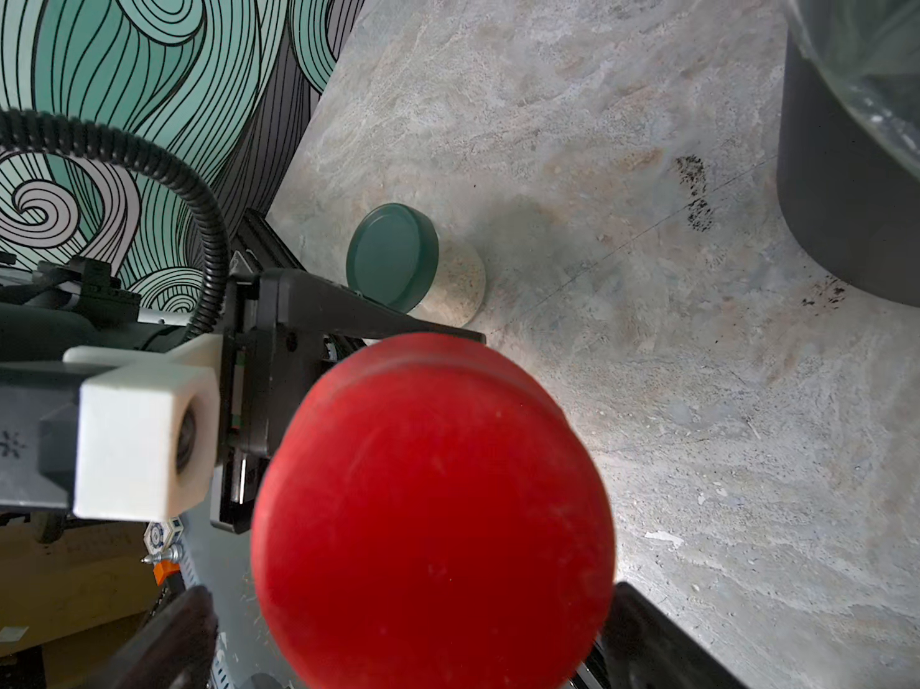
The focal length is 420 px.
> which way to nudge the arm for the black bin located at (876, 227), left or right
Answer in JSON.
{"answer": "right"}
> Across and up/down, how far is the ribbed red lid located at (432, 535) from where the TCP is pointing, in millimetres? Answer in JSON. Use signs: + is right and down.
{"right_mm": 5, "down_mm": -36}
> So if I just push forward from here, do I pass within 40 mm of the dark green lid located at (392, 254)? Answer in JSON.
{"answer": true}
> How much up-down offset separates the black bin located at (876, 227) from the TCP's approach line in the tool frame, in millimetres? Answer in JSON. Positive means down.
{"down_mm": -58}
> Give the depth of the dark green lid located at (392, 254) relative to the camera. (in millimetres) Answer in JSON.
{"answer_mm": 325}
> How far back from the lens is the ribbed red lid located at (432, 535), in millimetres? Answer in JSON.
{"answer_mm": 66}
